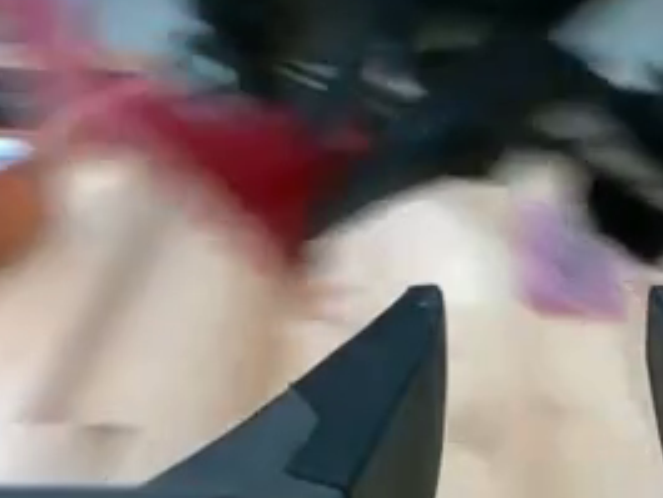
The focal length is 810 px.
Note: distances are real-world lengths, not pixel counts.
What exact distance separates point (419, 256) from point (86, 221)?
19.5 cm

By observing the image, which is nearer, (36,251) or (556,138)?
(556,138)

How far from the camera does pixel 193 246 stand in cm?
48.0

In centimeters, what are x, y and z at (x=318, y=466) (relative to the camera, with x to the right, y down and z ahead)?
(-0.1, 1.6, 6.4)

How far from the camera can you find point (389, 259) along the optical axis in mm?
468

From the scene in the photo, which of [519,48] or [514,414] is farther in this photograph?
[514,414]

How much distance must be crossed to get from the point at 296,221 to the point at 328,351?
22.1 cm

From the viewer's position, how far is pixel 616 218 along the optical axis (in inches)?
8.99

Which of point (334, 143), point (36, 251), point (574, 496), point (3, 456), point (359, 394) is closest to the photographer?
point (359, 394)

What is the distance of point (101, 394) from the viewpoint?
37.8cm

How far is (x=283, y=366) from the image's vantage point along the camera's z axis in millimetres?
389

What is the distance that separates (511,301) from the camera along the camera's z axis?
43.0 centimetres

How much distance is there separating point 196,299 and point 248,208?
0.259 meters

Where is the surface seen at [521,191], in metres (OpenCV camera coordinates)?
(0.129, -0.039, 0.536)

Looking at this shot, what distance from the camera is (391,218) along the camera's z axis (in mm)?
505

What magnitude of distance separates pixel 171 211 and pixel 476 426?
0.811 feet

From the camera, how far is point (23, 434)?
35.9 cm

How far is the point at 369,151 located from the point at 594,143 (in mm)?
66

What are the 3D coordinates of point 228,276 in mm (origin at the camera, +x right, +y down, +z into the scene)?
(-52, 14, 452)

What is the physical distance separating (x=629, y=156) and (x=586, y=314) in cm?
22.5

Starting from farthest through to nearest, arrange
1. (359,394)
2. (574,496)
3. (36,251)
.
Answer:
1. (36,251)
2. (574,496)
3. (359,394)

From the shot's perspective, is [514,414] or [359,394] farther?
[514,414]

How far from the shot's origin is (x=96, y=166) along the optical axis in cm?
56.3
